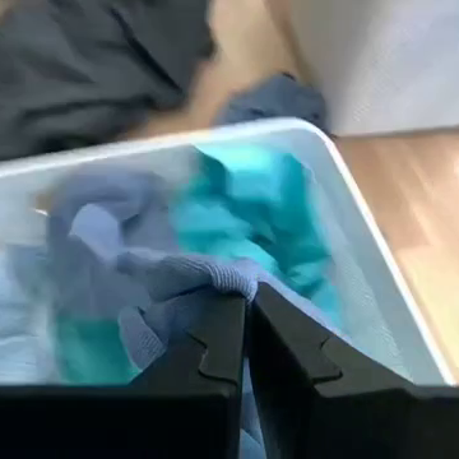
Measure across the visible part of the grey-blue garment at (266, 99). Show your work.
Real size ~ 11.7 cm
Opposite edges: (233, 98), (324, 102)
Size in pixels = sqrt((324 - 233)**2 + (102 - 98)**2) = 91 px
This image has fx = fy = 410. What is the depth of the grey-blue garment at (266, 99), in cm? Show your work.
Depth = focal length * real size / size in pixels = 410 * 11.7 / 91 = 52.7 cm
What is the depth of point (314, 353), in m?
0.07
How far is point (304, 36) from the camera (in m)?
0.58
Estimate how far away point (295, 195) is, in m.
0.29
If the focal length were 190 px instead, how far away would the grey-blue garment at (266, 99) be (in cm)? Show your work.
Depth = focal length * real size / size in pixels = 190 * 11.7 / 91 = 24.4 cm
